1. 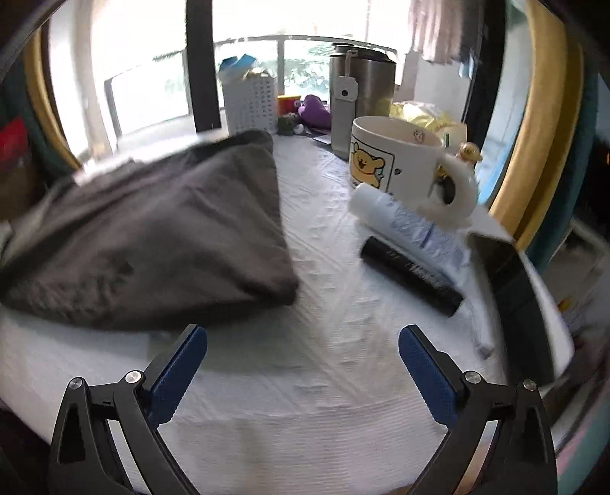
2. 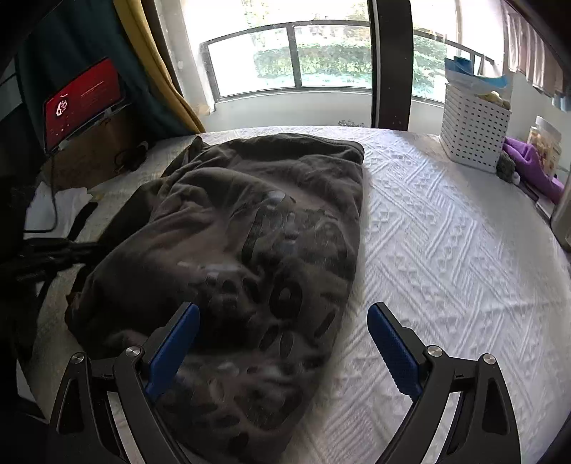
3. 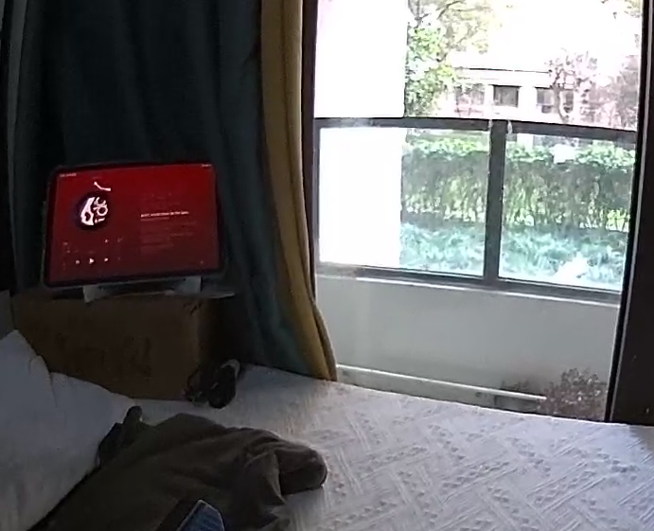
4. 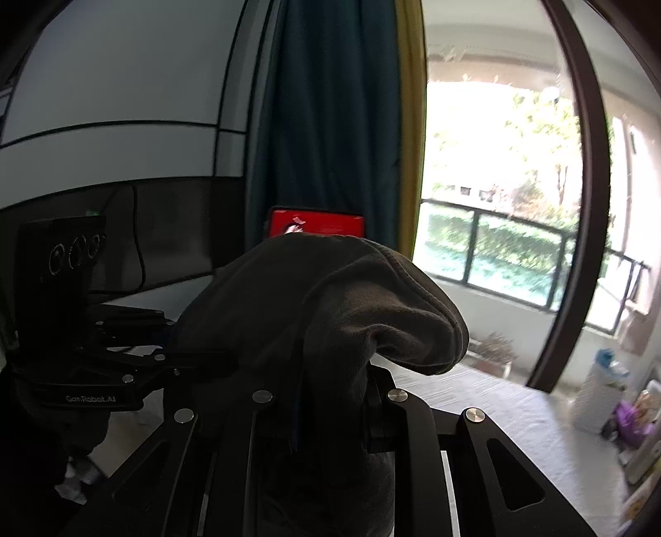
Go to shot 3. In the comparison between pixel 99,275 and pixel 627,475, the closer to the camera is pixel 627,475.
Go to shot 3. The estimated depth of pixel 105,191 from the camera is 73.0 centimetres.
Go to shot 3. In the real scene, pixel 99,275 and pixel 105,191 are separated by 11.6 centimetres, point to point.
